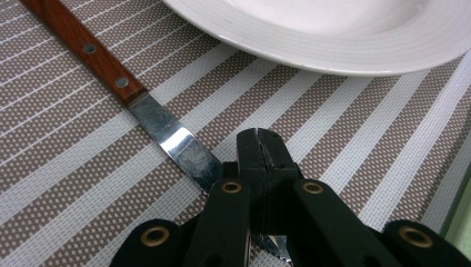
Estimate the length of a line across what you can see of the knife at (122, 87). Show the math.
Real span ≈ 1.2 cm
Endpoints: (115, 95), (133, 77)
Apparent span = sqrt((133 - 115)^2 + (95 - 77)^2) = 25 px
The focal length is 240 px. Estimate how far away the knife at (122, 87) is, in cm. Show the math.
Distance from the camera = focal length * real span / apparent span = 240 * 1.2 / 25 = 11.5 cm
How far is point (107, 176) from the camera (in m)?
0.104
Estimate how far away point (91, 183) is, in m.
0.102
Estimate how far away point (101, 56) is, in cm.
12.0
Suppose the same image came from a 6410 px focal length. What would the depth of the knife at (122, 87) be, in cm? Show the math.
Distance from the camera = focal length * real span / apparent span = 6410 * 1.2 / 25 = 307.7 cm
